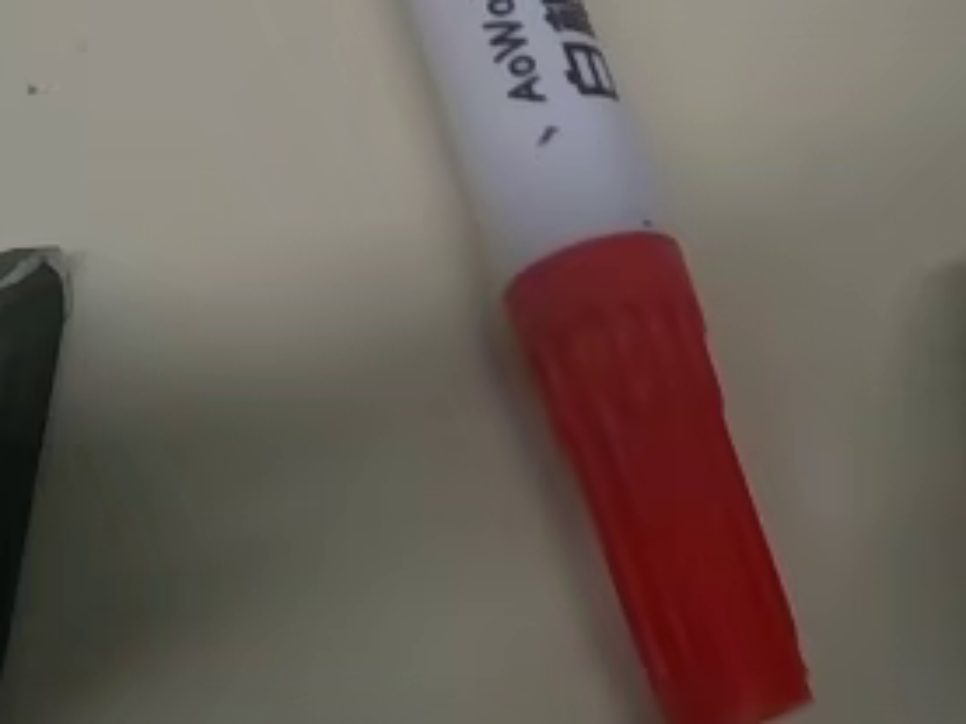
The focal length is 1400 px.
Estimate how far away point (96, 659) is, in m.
0.091
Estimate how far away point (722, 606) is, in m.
0.088
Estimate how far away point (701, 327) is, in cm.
9.8
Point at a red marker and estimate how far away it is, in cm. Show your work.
Pixel: (516, 43)
Opposite edges: (444, 109), (604, 58)
Apparent size = sqrt((604 - 444)^2 + (109 - 58)^2) = 168 px
Physical size: about 1.3 cm
Depth = focal length * physical size / apparent size = 1400 * 1.3 / 168 = 10.8 cm
